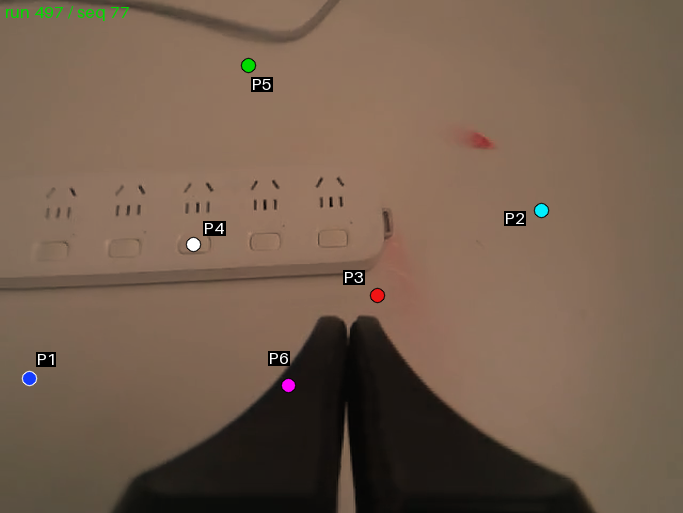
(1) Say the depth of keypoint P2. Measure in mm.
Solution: Around 360mm.
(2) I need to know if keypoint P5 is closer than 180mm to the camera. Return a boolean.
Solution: False
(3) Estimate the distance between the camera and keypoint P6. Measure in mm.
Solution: Around 85mm.
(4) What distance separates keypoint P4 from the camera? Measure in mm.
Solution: Around 324mm.
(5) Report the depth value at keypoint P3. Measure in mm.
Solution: Around 331mm.
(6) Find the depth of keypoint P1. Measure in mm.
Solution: Around 301mm.
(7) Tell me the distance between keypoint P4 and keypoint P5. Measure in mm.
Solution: Around 154mm.
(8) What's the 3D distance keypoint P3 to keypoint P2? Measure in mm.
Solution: Around 130mm.
